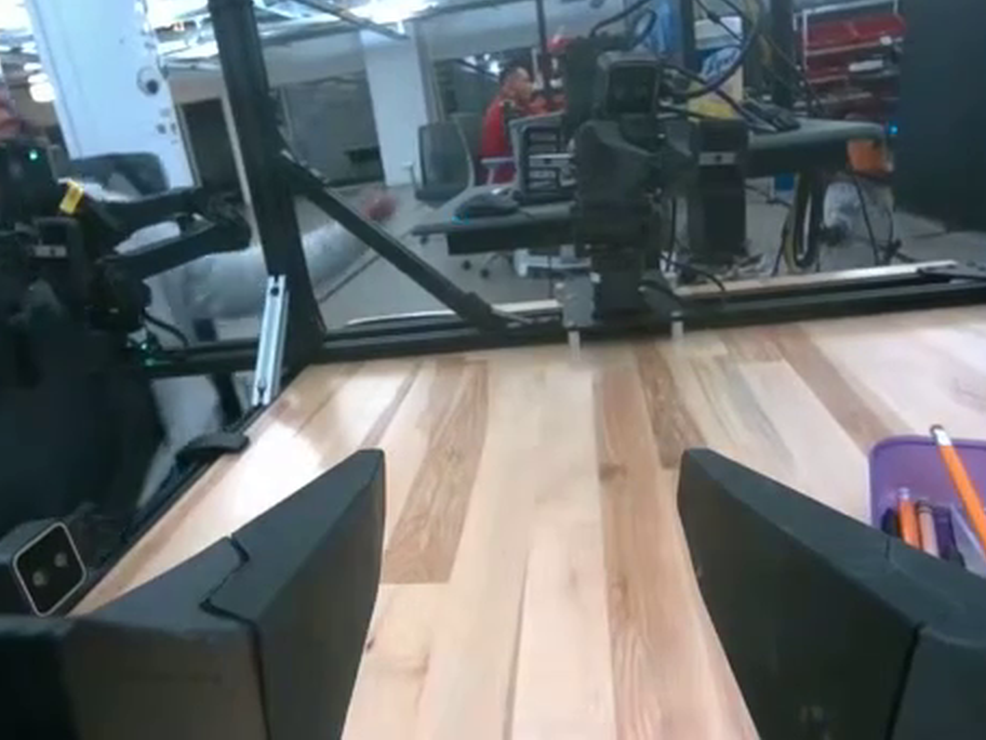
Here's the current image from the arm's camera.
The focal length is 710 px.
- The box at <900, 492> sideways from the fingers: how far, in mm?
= right: 230
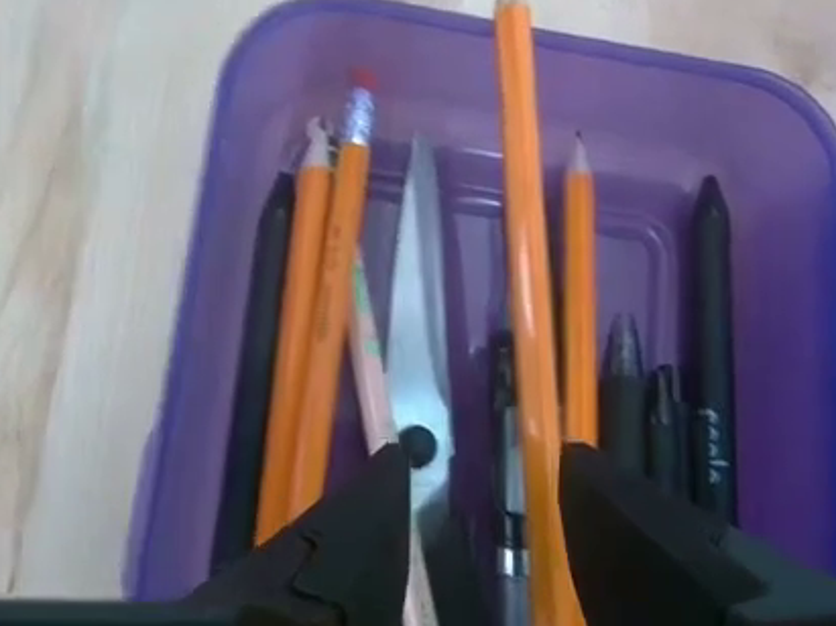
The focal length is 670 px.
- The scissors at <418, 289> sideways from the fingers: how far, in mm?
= left: 13
